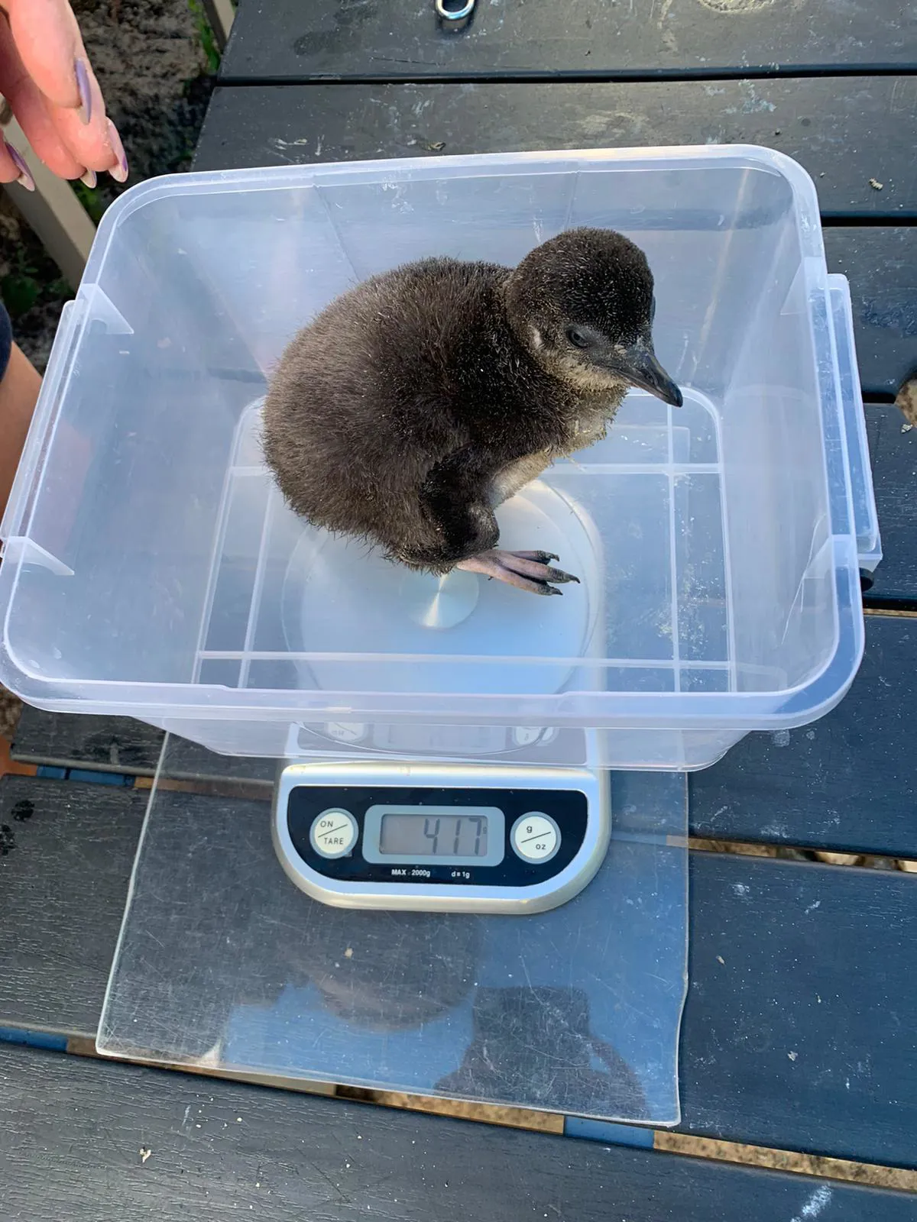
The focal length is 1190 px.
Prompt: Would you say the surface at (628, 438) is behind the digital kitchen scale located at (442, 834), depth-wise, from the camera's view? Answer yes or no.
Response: Yes.

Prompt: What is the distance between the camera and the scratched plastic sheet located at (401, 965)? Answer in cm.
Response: 42.8 centimeters.

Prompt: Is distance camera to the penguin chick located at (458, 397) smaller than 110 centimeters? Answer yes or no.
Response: Yes.

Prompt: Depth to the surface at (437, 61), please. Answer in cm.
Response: 55.3 centimeters.

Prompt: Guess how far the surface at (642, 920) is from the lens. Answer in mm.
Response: 422 millimeters.

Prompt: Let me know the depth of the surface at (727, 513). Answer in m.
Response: 0.509 meters.

